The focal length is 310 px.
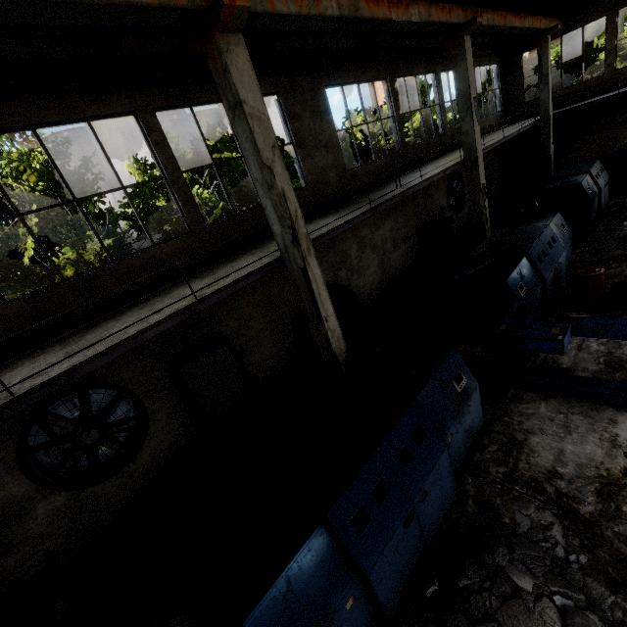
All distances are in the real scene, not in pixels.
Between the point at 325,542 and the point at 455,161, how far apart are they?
491 inches

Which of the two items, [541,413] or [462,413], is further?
[541,413]

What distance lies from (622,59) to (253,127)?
44.3 meters

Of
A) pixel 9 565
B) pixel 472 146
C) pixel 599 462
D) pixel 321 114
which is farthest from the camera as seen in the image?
pixel 472 146

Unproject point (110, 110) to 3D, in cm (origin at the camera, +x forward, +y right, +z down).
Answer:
(628, -407, -407)

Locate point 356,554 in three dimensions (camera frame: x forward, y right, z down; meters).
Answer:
(3.61, 0.49, 2.78)

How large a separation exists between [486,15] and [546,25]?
7691 mm

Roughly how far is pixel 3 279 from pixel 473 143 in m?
17.5

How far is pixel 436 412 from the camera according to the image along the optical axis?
16.3ft

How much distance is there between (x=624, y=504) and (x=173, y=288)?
841cm

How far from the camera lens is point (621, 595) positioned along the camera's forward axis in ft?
11.7

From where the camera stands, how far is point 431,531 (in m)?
4.62

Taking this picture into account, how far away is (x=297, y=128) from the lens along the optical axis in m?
9.38

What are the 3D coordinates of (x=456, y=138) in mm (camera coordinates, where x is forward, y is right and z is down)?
(16047, 7296, -8951)

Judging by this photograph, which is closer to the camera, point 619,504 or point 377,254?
point 619,504

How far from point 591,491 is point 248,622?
492cm

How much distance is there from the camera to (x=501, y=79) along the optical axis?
19312mm

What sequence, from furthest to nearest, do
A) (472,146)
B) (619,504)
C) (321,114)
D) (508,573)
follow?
(472,146), (321,114), (619,504), (508,573)

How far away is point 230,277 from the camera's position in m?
5.97

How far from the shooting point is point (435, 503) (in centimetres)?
464

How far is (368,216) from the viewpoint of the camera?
822 centimetres

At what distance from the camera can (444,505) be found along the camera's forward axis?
191 inches
